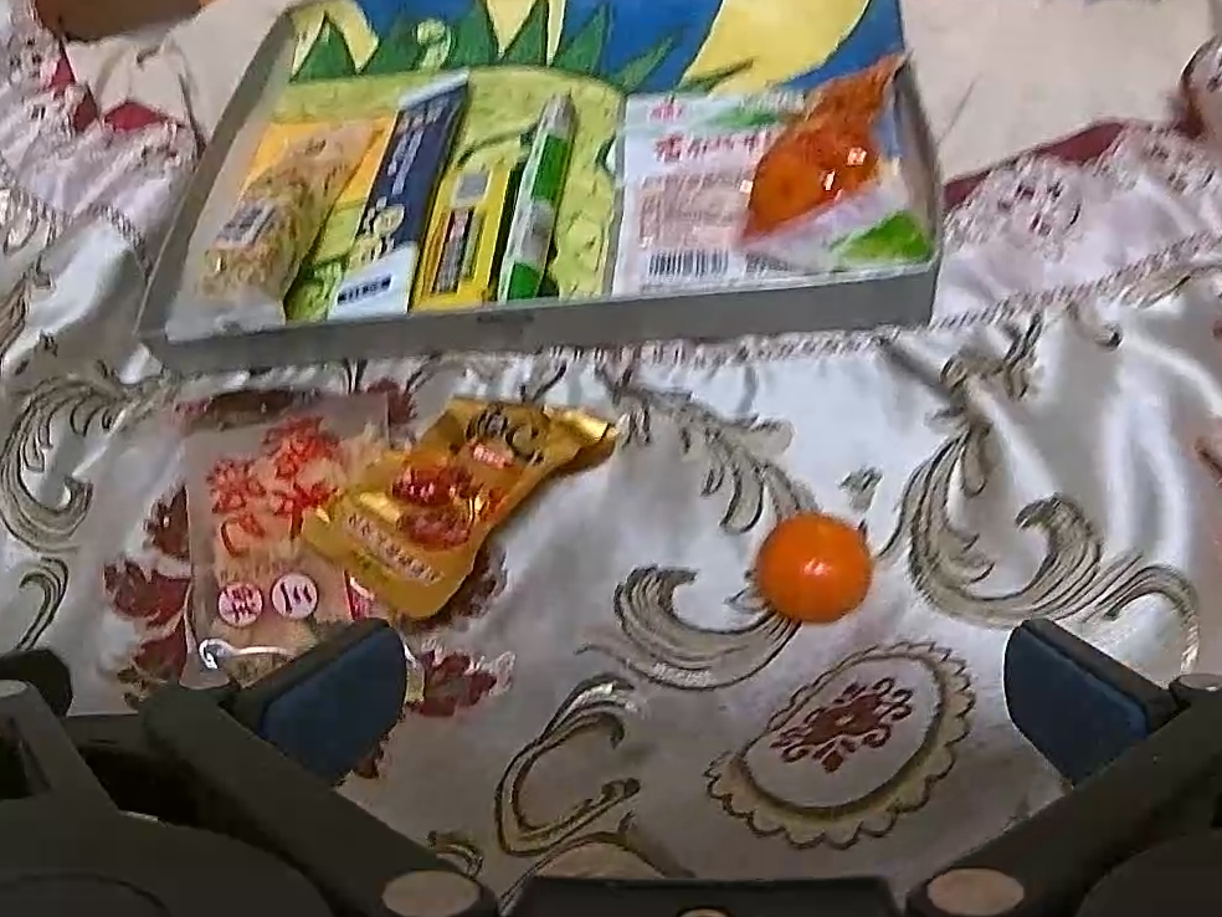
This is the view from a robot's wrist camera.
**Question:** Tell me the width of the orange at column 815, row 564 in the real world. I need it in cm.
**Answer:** 3.4 cm

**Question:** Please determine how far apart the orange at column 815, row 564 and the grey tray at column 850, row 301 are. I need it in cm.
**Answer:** 11.7 cm

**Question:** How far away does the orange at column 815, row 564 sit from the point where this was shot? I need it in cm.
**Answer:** 26.3 cm

